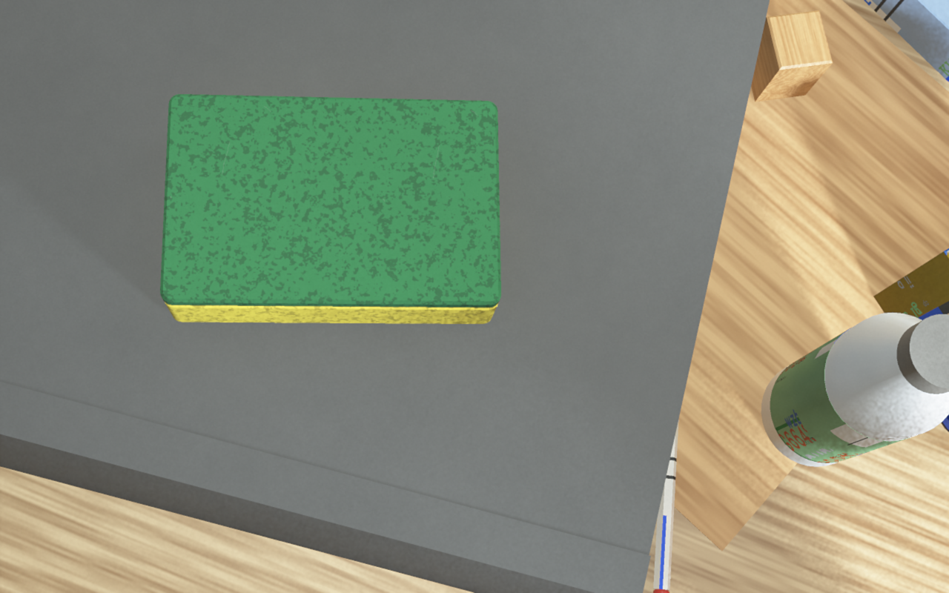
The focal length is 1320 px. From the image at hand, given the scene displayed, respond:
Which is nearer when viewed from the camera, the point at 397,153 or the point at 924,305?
the point at 397,153

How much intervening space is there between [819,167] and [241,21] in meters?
0.36

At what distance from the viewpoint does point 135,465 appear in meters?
0.43

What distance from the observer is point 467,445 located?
440mm

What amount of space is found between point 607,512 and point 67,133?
224 mm

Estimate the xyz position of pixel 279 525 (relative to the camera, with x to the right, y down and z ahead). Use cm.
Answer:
(-7.7, 9.0, 51.9)

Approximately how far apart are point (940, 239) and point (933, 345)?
0.20 m

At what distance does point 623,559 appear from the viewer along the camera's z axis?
1.426ft

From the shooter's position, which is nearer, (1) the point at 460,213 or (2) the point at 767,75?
(1) the point at 460,213

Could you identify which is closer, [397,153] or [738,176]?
[397,153]

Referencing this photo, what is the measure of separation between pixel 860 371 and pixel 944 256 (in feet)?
0.31

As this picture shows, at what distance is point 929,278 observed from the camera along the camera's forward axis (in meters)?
0.63

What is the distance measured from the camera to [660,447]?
0.45 m

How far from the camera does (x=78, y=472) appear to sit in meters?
0.52

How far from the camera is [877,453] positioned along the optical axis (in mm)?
672

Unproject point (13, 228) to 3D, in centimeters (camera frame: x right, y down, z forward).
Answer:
(-15.5, -2.3, 44.4)

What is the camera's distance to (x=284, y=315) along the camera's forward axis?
0.43 meters

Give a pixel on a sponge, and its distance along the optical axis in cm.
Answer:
[331, 210], 42.4 cm
